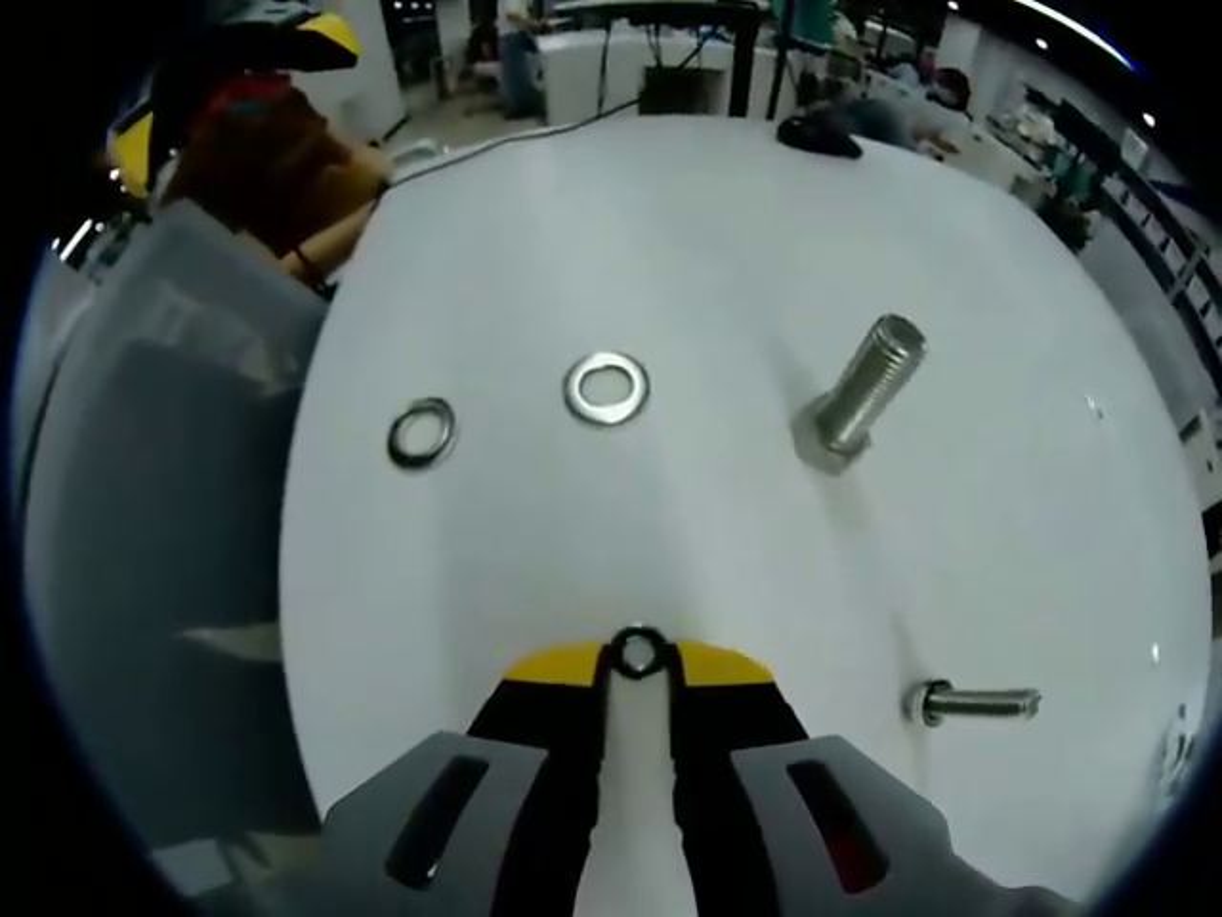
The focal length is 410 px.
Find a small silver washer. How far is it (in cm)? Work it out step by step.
Location: (604, 415)
Opposite edges: (564, 388), (648, 388)
Size in pixels = 648 − 564 = 84 px
Physical size ≈ 3.4 cm
Distance = focal length × physical size ÷ size in pixels = 410 × 3.4 ÷ 84 = 16.6 cm
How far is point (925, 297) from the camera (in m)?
0.194
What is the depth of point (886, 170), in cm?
30.1
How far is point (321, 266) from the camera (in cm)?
40.9
